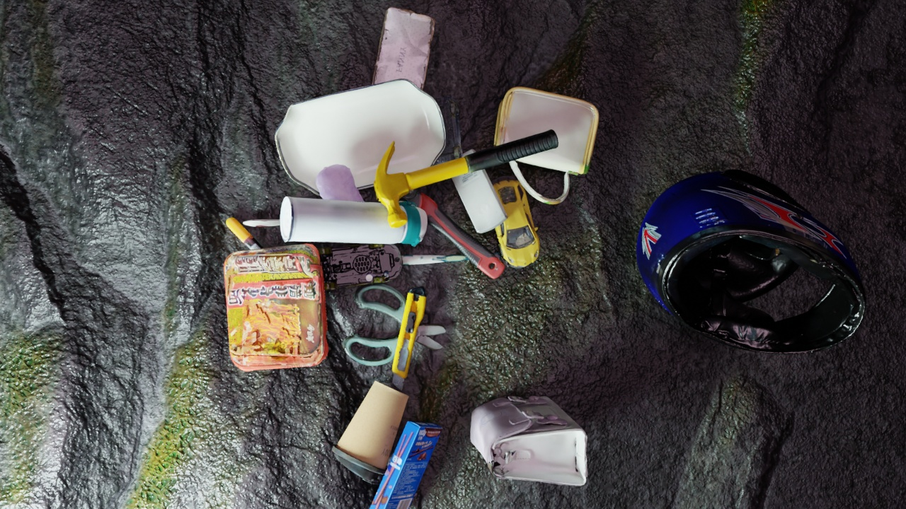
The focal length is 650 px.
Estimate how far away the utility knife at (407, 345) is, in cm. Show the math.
Opposite edges: (419, 287), (397, 388)
Physical span across the view ≈ 16.8 cm
Apparent span = √((419 − 397)² + (388 − 287)²) = 103 px
Depth = focal length × physical span / apparent span = 650 × 16.8 / 103 = 106.0 cm
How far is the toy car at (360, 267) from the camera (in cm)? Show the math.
Opposite edges: (322, 267), (402, 256)
Physical span across the view ≈ 13.0 cm
Apparent span = √((402 − 322)² + (267 − 256)²) = 81 px
Depth = focal length × physical span / apparent span = 650 × 13.0 / 81 = 104.3 cm
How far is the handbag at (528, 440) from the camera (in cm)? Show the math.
Opposite edges: (470, 440), (586, 440)
Physical span across the view ≈ 17.8 cm
Apparent span = 586 − 470 = 116 px
Depth = focal length × physical span / apparent span = 650 × 17.8 / 116 = 99.7 cm
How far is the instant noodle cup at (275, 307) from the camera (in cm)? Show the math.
Opposite edges: (275, 247), (275, 369)
Physical span across the view ≈ 19.0 cm
Apparent span = 369 − 247 = 122 px
Depth = focal length × physical span / apparent span = 650 × 19.0 / 122 = 101.2 cm
